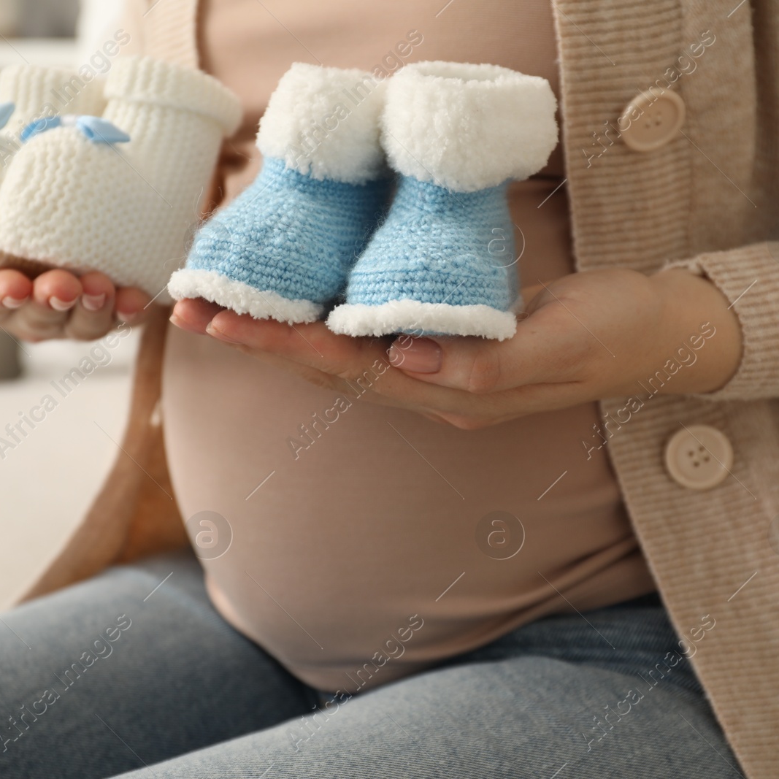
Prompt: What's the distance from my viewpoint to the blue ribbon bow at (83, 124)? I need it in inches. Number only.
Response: 16.6

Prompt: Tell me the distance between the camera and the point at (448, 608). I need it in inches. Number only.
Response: 18.3

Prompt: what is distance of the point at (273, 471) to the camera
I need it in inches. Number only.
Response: 18.5

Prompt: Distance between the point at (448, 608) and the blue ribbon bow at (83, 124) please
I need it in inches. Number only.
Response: 8.9

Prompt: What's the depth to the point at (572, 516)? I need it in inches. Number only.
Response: 18.0

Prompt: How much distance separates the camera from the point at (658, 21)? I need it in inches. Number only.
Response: 16.7

